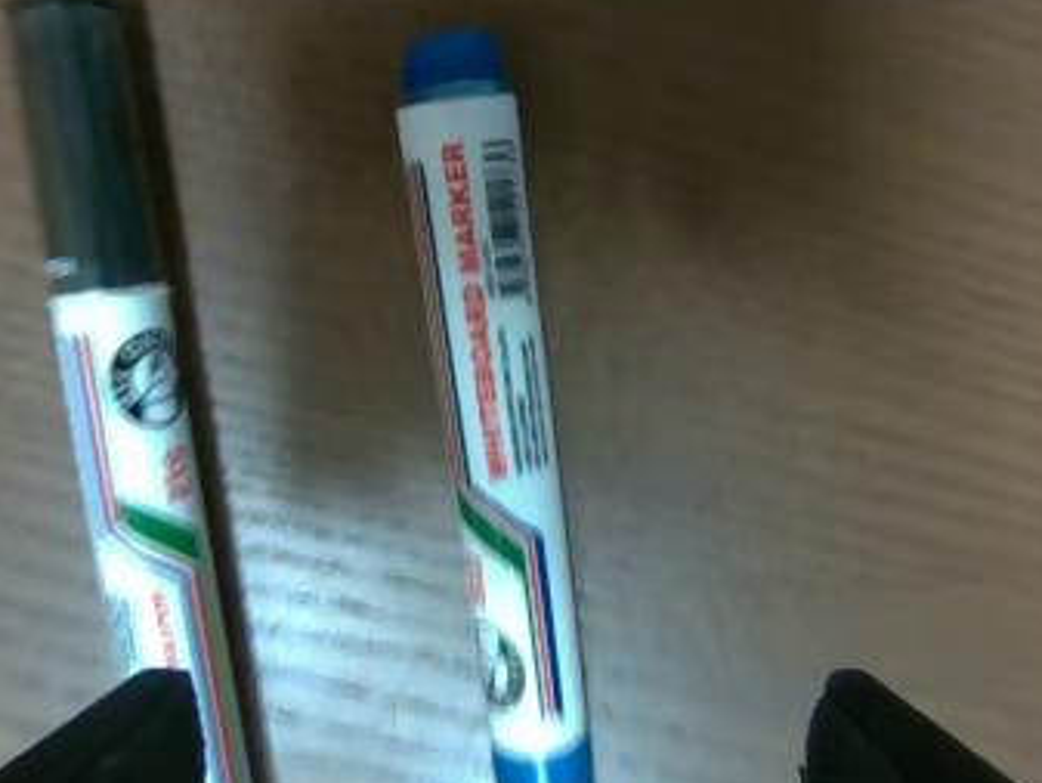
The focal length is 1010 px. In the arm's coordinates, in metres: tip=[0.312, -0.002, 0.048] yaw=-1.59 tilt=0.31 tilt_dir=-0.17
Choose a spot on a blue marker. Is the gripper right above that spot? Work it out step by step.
Blue marker: at (496, 431)
Spot straight below the gripper: (474, 566)
Offset right in the image: about 0.003 m
Offset up in the image: about 0.020 m
Image right, in the arm's axes = (cos(yaw), sin(yaw)) = (cos(-1.59), sin(-1.59)) = (-0.019, -1.000)
Image up, in the arm's axes = (-sin(yaw), cos(yaw)) = (1.000, -0.019)
Move = offset right * image right + offset up * image up = 0.003 * (-0.019, -1.000) + 0.020 * (1.000, -0.019) = (0.020, -0.003) m
Target = tip + move = (0.312, -0.002) + (0.020, -0.003) = (0.332, -0.005) m
Distance to move = sqrt(0.020^2 + (-0.003)^2) = 0.02022 m
Lined up (within 0.02 m)? 0.02022 >= 0.02, so no
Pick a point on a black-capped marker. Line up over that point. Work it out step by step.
Black-capped marker: at (131, 459)
Spot straight below the gripper: (474, 566)
Offset right in the image: about -0.046 m
Offset up in the image: about 0.015 m
Image right, in the arm's axes = (cos(yaw), sin(yaw)) = (cos(-1.59), sin(-1.59)) = (-0.019, -1.000)
Image up, in the arm's axes = (-sin(yaw), cos(yaw)) = (1.000, -0.019)
Move = offset right * image right + offset up * image up = -0.046 * (-0.019, -1.000) + 0.015 * (1.000, -0.019) = (0.016, 0.046) m
Target = tip + move = (0.312, -0.002) + (0.016, 0.046) = (0.328, 0.044) m
Distance to move = sqrt(0.016^2 + 0.046^2) = 0.049 m
Lined up before moving (within 0.02 m)? 0.049 >= 0.02, so no
